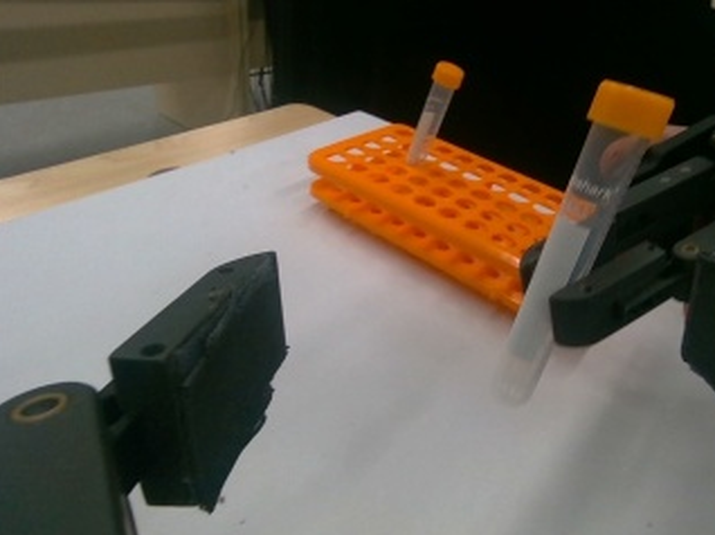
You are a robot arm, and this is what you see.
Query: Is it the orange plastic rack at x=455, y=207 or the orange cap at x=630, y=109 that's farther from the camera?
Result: the orange plastic rack
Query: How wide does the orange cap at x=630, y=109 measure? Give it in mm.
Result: 11 mm
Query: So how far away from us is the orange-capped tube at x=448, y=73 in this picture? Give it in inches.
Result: 13.9 in
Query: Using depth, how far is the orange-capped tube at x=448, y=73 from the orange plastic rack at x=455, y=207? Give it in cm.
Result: 9.7 cm
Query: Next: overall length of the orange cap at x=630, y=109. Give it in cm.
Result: 2.0 cm
